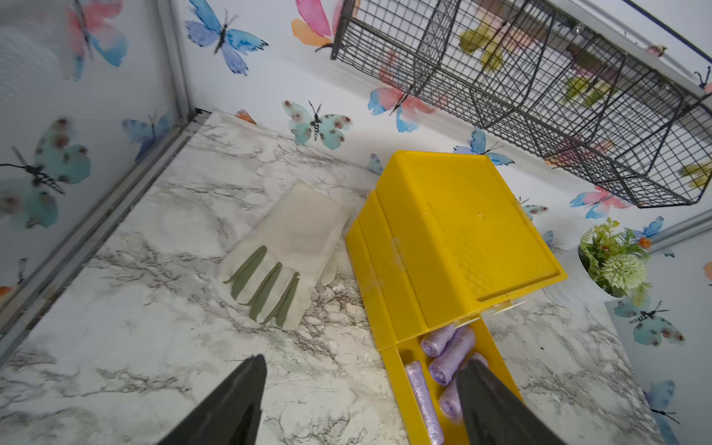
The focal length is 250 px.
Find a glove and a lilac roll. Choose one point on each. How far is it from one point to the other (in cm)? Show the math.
Glove: pixel (270, 271), depth ≈ 40.5 cm
Lilac roll: pixel (443, 366), depth ≈ 39.3 cm
Gap in the image plane ≈ 30.9 cm
Depth gap = 40.5 - 39.3 = 1.2 cm
Straight-line distance = √(gap in the image plane² + depth gap²) = √(30.9² + 1.2²) = 30.9 cm
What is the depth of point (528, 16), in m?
0.35
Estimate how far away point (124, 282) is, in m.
0.34
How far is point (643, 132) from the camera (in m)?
0.45
